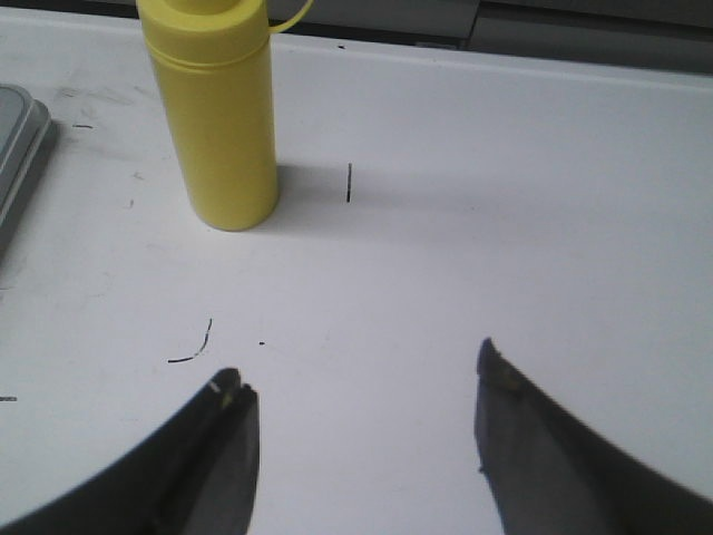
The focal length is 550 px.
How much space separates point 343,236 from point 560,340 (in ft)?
0.534

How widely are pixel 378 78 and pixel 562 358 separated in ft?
0.919

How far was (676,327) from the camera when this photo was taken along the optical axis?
0.378 metres

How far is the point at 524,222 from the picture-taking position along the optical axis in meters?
0.415

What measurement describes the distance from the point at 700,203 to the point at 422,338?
26.3 centimetres

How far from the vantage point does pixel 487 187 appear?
0.431m

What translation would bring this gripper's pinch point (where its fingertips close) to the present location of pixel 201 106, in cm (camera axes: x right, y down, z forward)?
(-8.3, -10.9, 17.2)

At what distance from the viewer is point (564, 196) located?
0.432 meters

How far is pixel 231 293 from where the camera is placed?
1.189ft

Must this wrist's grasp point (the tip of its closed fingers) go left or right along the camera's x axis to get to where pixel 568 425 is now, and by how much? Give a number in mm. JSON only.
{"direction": "right", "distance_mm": 30}

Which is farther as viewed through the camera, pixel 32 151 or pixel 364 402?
pixel 32 151

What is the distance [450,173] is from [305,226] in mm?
126

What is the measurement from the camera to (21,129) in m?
0.372

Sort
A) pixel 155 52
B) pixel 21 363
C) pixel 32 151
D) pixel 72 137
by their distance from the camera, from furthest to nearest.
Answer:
1. pixel 72 137
2. pixel 32 151
3. pixel 21 363
4. pixel 155 52

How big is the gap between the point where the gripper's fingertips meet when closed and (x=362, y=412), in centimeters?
22.0

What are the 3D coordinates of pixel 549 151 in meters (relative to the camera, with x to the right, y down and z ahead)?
(0.163, -0.086, 0.457)

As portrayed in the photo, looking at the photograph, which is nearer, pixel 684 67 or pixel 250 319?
pixel 250 319

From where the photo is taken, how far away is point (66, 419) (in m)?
0.312

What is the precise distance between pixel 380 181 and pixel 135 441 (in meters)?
0.245

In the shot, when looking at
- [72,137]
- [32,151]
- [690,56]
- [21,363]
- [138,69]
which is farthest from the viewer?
[690,56]

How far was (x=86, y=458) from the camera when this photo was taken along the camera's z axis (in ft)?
0.992

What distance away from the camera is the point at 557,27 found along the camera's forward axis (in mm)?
498

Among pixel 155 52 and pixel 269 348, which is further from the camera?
pixel 269 348

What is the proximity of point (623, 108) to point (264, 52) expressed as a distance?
1.159 ft

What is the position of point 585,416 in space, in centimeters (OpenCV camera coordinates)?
(14.2, 9.9, 33.9)

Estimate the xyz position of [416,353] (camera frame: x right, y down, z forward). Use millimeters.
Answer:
(40, 64, 351)

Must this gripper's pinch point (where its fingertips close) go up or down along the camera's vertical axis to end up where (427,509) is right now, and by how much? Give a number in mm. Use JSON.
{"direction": "down", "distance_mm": 108}
